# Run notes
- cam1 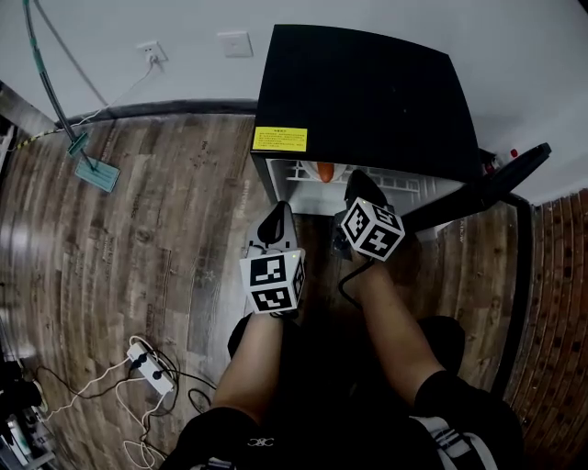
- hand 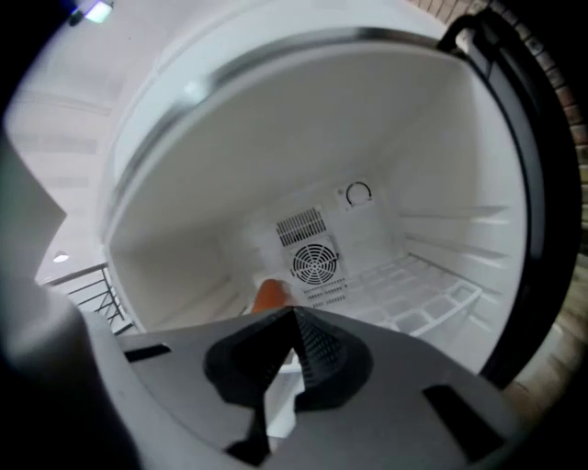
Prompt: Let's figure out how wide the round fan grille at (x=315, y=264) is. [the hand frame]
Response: 7.7 cm

